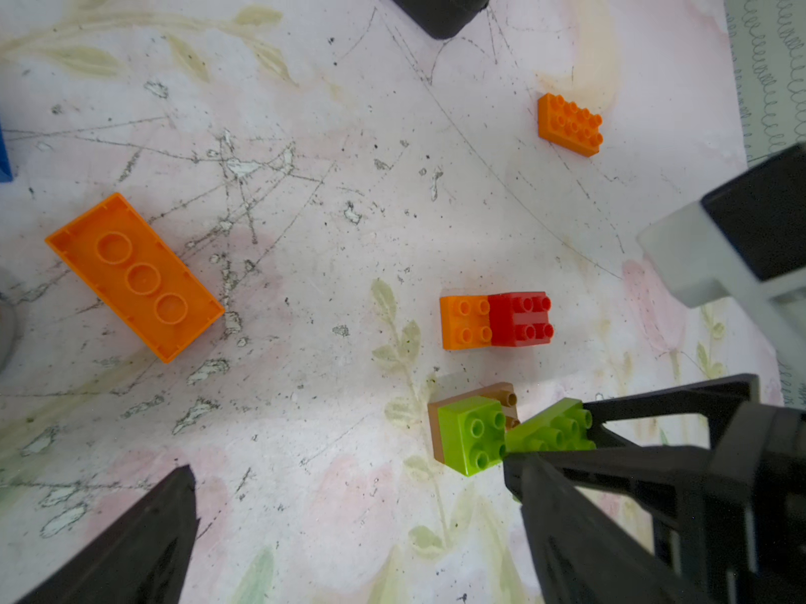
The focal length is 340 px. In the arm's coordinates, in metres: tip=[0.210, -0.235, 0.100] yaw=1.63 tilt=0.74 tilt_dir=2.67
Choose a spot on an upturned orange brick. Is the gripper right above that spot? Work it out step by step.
Upturned orange brick: at (135, 276)
Spot straight below the gripper: (288, 424)
Error right in the picture ≈ -0.070 m
Error up in the picture ≈ 0.064 m
Picture right, in the arm's axes = (cos(yaw), sin(yaw)) = (cos(1.63), sin(1.63)) = (-0.059, 0.998)
Picture up, in the arm's axes = (-sin(yaw), cos(yaw)) = (-0.998, -0.059)
Move = error right × picture right + error up × picture up = -0.070 × (-0.059, 0.998) + 0.064 × (-0.998, -0.059) = (-0.060, -0.074) m
Target = tip + move = (0.210, -0.235) + (-0.060, -0.074) = (0.150, -0.309) m
Distance to move = √((-0.060)² + (-0.074)²) = 0.095 m
Lined up (within 0.02 m)? 0.095 ≥ 0.02, so no
